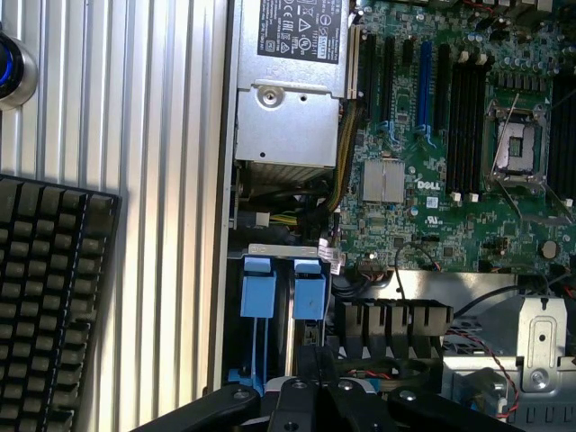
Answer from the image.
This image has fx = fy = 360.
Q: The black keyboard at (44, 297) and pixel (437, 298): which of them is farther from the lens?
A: Pixel (437, 298).
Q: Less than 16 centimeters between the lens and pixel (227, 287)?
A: No.
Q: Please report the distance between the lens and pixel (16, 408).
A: 31.9 centimeters.
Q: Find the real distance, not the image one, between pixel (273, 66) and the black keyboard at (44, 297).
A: 28.9 centimeters.
